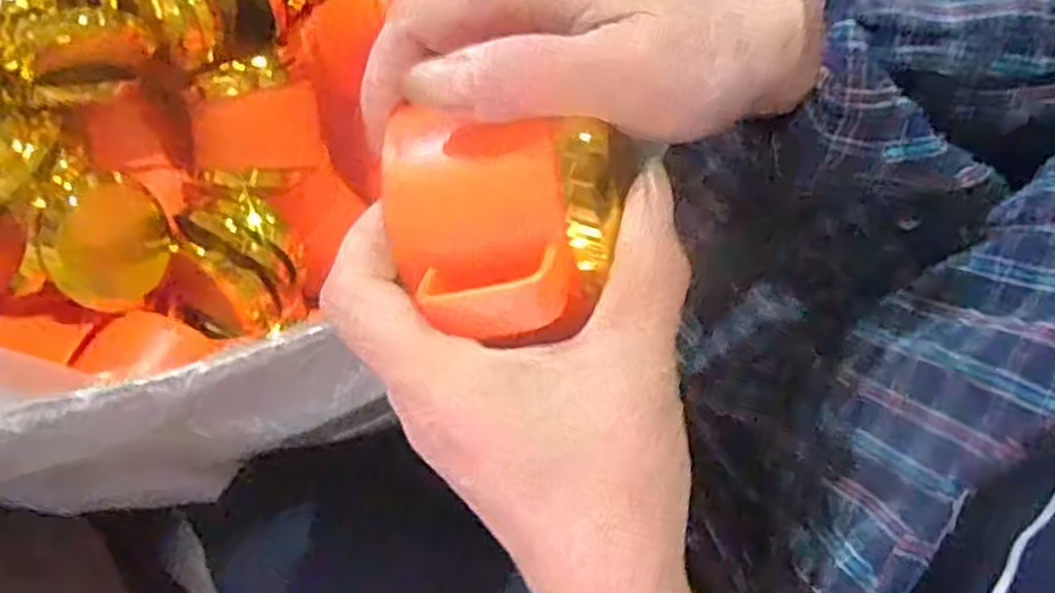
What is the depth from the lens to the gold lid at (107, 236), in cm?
48.9
